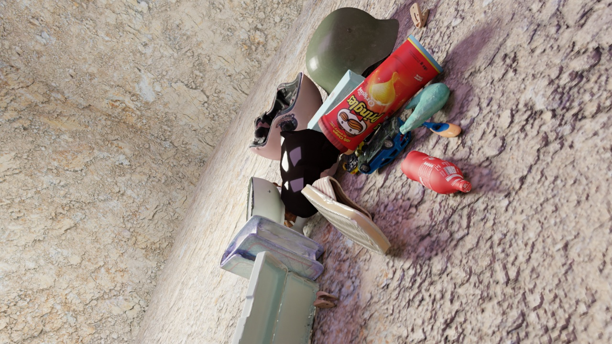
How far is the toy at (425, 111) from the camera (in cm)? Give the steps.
Edges: (399, 130), (448, 87)
Actual span ≈ 10.1 cm
Span in pixels = √((448 − 399)² + (130 − 87)²) = 65 px
Focal length ≈ 440 px
Distance = focal length × actual span ÷ span in pixels = 440 × 10.1 ÷ 65 = 68.4 cm
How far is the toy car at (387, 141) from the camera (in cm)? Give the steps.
Edges: (404, 122), (358, 170)
Actual span ≈ 11.3 cm
Span in pixels = √((404 − 358)² + (170 − 122)²) = 66 px
Distance = focal length × actual span ÷ span in pixels = 440 × 11.3 ÷ 66 = 75.3 cm
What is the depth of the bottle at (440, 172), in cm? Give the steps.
Edges: (404, 158), (470, 190)
Actual span ≈ 9.5 cm
Span in pixels = √((470 − 404)² + (190 − 158)²) = 73 px
Distance = focal length × actual span ÷ span in pixels = 440 × 9.5 ÷ 73 = 57.3 cm
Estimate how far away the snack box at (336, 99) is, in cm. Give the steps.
Edges: (356, 74), (312, 129)
Actual span ≈ 16.0 cm
Span in pixels = √((356 − 312)² + (129 − 74)²) = 70 px
Distance = focal length × actual span ÷ span in pixels = 440 × 16.0 ÷ 70 = 100.6 cm
